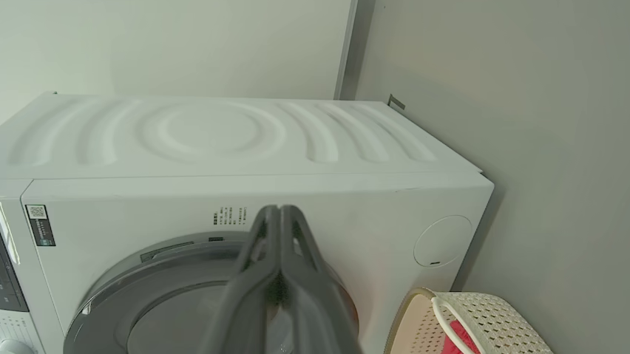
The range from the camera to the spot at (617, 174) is 16.0 inches.
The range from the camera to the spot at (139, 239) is 17.6 inches.
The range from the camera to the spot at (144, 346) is 21.9 inches.
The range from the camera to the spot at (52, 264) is 16.8 inches.
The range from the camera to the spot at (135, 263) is 18.0 inches.
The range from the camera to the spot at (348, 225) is 19.4 inches.
